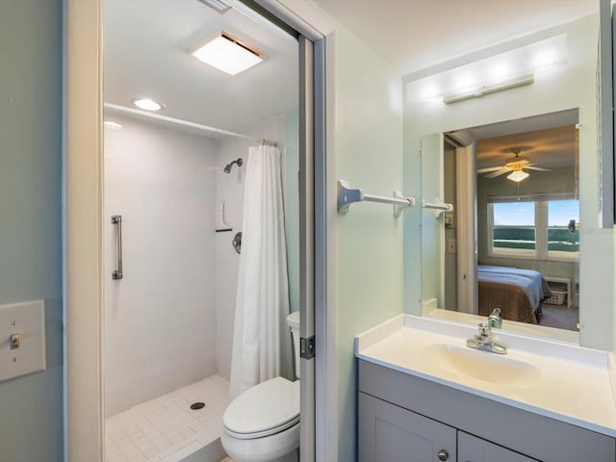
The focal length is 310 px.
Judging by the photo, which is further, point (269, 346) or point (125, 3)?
point (269, 346)

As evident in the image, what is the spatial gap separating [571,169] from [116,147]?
269 centimetres

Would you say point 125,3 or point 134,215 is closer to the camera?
point 125,3

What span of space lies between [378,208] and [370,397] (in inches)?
33.4

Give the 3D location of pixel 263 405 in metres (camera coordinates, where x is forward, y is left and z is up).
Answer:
(1.65, 0.24, -0.93)

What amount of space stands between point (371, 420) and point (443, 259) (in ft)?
2.94

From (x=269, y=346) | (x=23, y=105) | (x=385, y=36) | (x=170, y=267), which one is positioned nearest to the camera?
(x=23, y=105)

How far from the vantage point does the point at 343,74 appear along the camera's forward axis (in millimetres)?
1297

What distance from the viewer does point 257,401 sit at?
1689 mm

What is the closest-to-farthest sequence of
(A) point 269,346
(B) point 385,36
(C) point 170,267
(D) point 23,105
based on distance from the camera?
(D) point 23,105
(B) point 385,36
(A) point 269,346
(C) point 170,267

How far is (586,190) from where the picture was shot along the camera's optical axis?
1.25m

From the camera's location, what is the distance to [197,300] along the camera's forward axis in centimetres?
271

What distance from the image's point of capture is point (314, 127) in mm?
1243

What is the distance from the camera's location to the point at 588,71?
4.11 feet

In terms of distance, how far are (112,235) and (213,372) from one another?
1.48 meters

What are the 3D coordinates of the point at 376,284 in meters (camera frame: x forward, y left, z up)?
(1.51, -0.34, -0.26)

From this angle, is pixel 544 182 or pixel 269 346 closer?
pixel 544 182

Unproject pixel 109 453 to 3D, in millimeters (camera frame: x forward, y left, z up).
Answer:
(1908, 1223, -1371)

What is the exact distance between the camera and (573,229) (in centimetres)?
129

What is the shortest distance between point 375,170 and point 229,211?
1.59 metres

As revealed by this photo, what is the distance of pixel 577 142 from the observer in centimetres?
128

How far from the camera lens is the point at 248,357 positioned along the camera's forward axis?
2.11m

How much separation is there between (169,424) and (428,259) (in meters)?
2.07
